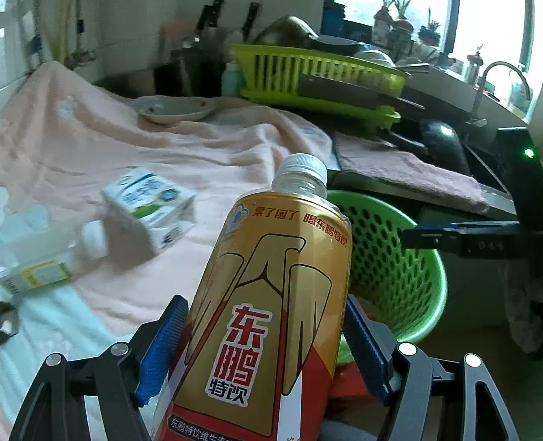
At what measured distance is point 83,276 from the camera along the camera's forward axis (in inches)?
8.13

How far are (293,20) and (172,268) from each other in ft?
1.953

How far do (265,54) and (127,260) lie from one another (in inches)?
19.06

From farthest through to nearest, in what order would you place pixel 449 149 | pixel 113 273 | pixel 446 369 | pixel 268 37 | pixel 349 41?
pixel 349 41
pixel 449 149
pixel 268 37
pixel 113 273
pixel 446 369

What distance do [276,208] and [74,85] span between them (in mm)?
547

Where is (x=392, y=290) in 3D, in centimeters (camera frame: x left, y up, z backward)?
(-22.1, -12.4, -40.2)

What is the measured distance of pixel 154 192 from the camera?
0.249 meters

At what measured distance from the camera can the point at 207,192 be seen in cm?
31.9

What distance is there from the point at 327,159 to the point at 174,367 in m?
0.390

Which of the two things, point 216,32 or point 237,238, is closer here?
point 237,238

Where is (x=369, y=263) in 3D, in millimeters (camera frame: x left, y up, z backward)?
(-190, -81, -451)

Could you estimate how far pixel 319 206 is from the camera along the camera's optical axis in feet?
0.335

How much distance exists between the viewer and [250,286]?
0.274ft

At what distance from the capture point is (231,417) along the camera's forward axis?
0.186ft

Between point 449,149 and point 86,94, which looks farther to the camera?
point 449,149

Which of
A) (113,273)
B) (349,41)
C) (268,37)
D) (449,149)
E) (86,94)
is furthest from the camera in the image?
(349,41)

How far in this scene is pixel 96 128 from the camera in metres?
0.371

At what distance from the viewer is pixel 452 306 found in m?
0.635

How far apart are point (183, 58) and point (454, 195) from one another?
759 millimetres

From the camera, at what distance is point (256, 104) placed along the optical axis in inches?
21.22

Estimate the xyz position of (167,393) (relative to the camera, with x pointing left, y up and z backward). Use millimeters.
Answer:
(36, -60, -66)

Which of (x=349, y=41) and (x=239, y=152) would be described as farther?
(x=349, y=41)

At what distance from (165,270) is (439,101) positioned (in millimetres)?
1025
